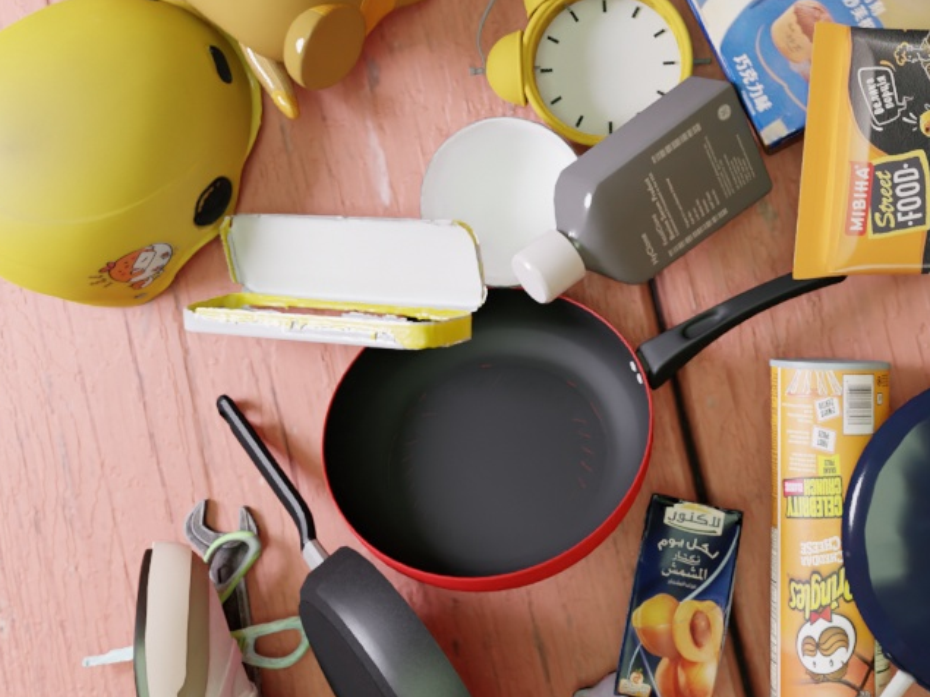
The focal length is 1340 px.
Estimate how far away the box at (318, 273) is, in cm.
87.9
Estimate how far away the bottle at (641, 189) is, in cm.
84.4
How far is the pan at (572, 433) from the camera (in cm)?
85.7
